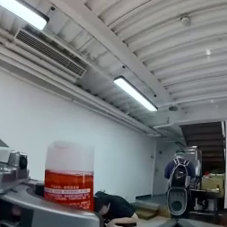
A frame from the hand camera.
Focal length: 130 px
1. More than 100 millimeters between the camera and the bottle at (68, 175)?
yes
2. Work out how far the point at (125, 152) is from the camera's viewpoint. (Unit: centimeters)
approximately 411.7 centimeters
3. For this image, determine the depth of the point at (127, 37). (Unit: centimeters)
approximately 203.9 centimeters
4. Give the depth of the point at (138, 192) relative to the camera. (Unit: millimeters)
approximately 4056 millimeters
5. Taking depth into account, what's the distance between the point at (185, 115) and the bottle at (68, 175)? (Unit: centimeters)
approximately 389.4 centimeters
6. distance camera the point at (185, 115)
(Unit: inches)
approximately 137.0 inches
